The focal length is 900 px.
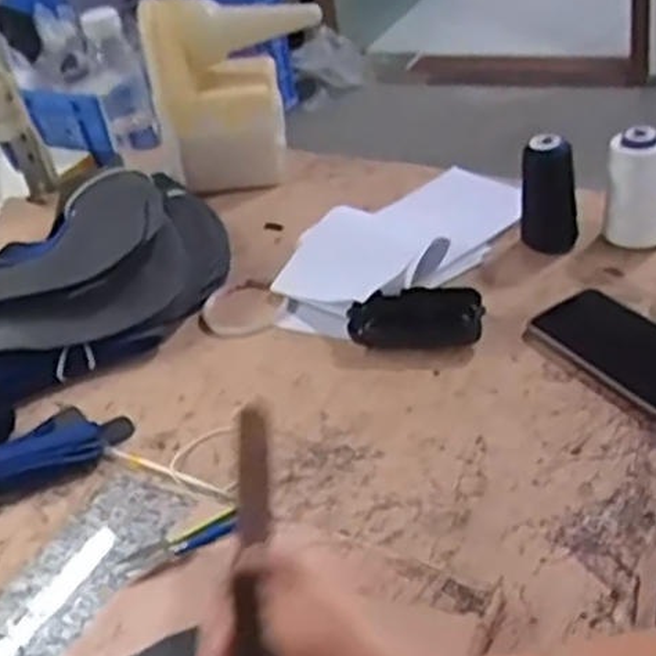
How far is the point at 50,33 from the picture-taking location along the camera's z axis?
5.115 ft

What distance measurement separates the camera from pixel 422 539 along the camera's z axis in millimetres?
583

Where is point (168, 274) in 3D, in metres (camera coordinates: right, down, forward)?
(-0.142, -0.047, 0.798)

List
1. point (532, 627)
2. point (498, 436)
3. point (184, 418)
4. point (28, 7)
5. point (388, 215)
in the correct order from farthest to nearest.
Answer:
point (28, 7) > point (388, 215) > point (184, 418) > point (498, 436) > point (532, 627)

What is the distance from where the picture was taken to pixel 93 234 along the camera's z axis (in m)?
0.810

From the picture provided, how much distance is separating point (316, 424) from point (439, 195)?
328 mm

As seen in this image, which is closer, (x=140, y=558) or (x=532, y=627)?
(x=532, y=627)

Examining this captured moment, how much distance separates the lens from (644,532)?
0.563 meters

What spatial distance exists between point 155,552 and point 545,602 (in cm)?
24.7

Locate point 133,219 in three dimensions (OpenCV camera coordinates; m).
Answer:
(-0.176, -0.098, 0.813)

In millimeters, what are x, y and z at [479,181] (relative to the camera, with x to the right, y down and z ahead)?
(161, -155, 949)

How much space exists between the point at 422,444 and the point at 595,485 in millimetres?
125

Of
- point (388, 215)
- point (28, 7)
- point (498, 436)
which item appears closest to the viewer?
point (498, 436)

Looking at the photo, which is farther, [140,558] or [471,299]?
[471,299]

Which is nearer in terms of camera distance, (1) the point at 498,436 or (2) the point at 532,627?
(2) the point at 532,627

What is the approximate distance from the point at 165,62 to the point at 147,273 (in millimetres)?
269

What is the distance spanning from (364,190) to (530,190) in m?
0.227

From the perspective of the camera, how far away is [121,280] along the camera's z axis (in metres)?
0.774

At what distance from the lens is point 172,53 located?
0.926 meters

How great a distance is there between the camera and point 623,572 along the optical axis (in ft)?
1.769

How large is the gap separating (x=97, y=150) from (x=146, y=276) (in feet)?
1.380

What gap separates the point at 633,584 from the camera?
0.533 m

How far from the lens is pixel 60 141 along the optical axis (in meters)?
1.165
